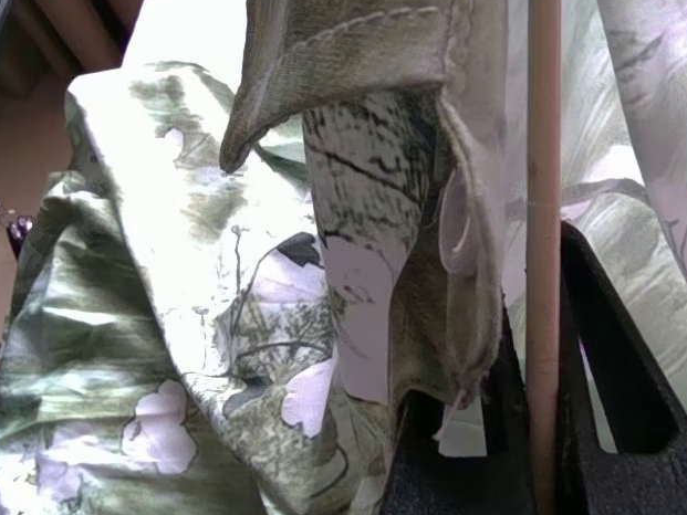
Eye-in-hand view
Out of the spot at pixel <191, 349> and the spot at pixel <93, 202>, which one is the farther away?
The spot at pixel <93, 202>

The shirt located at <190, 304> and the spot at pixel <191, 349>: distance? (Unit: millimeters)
29 mm

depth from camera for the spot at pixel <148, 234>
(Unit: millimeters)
404 mm

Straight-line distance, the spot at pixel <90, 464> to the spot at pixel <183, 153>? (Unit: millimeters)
186 mm

